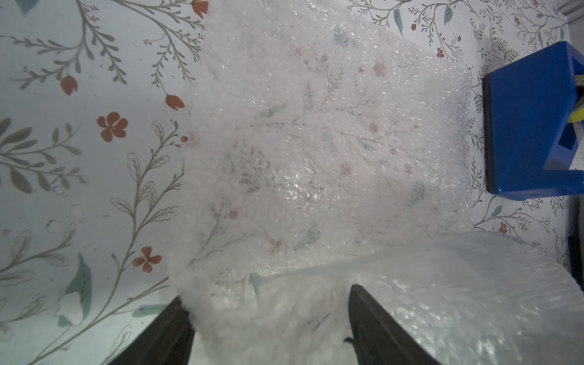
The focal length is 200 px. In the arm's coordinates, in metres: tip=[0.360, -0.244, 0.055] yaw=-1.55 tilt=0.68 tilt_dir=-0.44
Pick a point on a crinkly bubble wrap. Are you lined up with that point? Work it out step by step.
Crinkly bubble wrap: pixel (327, 157)
Going straight down, the gripper lands at: (255, 266)
Gap right in the picture ≈ 0.059 m
Gap up in the picture ≈ 0.077 m
Picture right, in the arm's axes = (cos(yaw), sin(yaw)) = (cos(-1.55), sin(-1.55)) = (0.021, -1.000)
Picture up, in the arm's axes = (-sin(yaw), cos(yaw)) = (1.000, 0.021)
Move = gap right × picture right + gap up × picture up = 0.059 × (0.021, -1.000) + 0.077 × (1.000, 0.021) = (0.078, -0.057) m
Goal = tip + move = (0.360, -0.244) + (0.078, -0.057) = (0.438, -0.301) m
Length of the move = √(0.078² + (-0.057)²) = 0.097 m
Lined up (within 0.02 m)? 0.097 ≥ 0.02, so no
